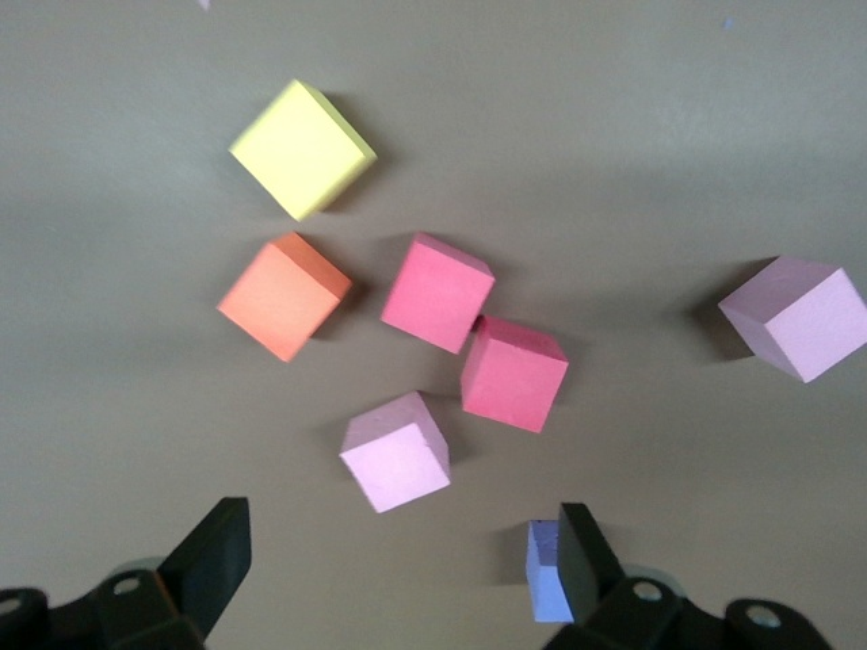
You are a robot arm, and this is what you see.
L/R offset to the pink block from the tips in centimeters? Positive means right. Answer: -2.2
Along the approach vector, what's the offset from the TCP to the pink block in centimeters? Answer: 22.7
